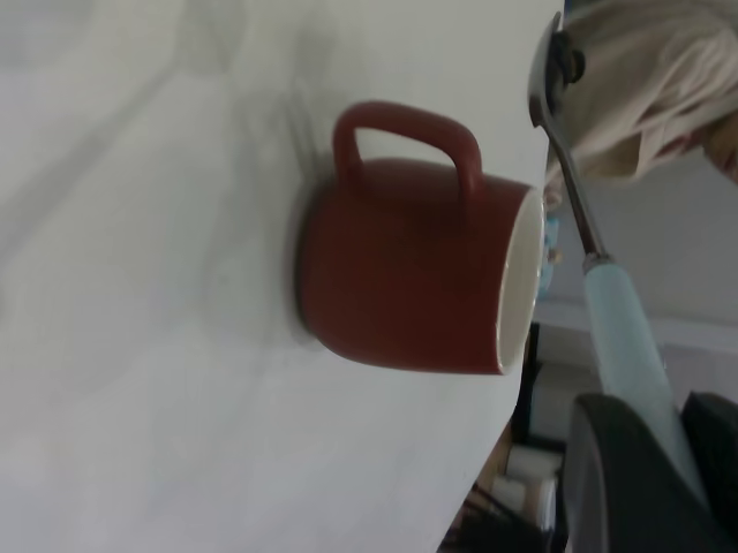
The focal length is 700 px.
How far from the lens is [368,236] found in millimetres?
278

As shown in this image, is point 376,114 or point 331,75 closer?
point 376,114

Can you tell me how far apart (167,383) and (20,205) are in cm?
8.2

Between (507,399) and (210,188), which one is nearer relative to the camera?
(210,188)

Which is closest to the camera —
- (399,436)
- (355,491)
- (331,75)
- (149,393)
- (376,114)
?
(149,393)

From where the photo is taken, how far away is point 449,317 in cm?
27.2

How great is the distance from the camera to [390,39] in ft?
1.169

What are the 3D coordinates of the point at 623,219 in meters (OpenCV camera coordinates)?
(0.536, -0.143, 1.546)

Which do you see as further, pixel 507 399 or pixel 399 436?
pixel 507 399

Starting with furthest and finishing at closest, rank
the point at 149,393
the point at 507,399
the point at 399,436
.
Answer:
the point at 507,399
the point at 399,436
the point at 149,393

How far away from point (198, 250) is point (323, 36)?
11.4 centimetres

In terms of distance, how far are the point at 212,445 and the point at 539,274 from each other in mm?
170

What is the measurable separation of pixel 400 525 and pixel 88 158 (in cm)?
38.9

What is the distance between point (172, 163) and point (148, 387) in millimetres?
71

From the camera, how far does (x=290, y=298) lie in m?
0.300

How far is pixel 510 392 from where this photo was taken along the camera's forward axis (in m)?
0.863

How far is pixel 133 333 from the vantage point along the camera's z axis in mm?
213

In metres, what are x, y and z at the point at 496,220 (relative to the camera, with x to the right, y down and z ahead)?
(0.046, -0.025, 0.271)

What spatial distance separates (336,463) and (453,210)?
168mm

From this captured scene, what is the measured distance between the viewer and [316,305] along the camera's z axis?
0.960ft

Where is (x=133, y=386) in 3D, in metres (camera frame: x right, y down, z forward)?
(-0.074, 0.031, 0.217)

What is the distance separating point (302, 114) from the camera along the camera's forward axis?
0.287 metres

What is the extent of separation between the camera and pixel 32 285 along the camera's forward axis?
0.177 metres
